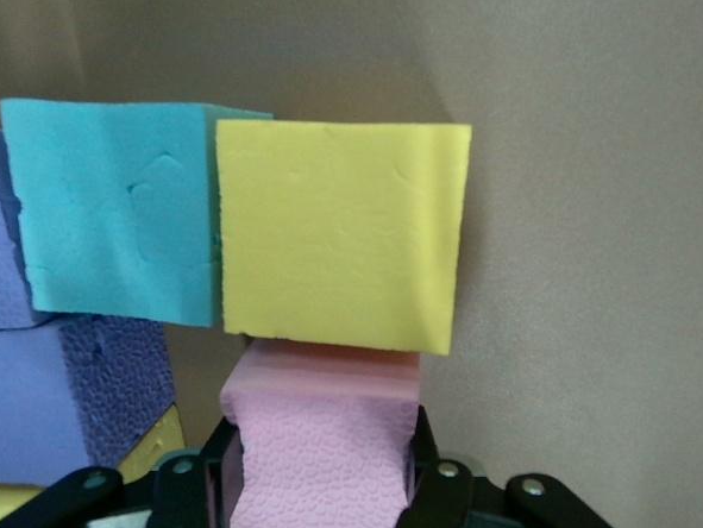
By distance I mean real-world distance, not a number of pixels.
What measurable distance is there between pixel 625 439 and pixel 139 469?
0.644 feet

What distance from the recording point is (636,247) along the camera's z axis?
0.537 ft

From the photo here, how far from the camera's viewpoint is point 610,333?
0.173 metres

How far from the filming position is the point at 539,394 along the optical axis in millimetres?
184

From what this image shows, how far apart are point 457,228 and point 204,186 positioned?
0.216 feet

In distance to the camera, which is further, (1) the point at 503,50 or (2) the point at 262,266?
(1) the point at 503,50

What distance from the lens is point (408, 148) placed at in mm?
111

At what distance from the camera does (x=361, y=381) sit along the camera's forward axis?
0.130 meters

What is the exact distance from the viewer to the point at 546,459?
0.191m

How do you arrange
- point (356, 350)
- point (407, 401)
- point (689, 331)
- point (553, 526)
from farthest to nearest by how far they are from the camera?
point (689, 331), point (356, 350), point (407, 401), point (553, 526)

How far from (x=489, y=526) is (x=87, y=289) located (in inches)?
4.89

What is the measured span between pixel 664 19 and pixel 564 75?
32mm

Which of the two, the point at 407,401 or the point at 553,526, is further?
the point at 407,401

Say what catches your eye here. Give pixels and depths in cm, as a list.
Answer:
- pink block (320,453): 12.9 cm
- light blue block (115,215): 12.6 cm

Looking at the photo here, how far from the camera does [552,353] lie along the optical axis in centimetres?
17.9

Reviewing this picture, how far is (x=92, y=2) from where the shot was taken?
17.0 cm

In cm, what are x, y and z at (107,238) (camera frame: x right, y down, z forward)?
(-6.8, -0.7, 12.9)

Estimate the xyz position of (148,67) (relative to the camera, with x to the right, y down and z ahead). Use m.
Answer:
(-0.076, -0.074, 0.173)
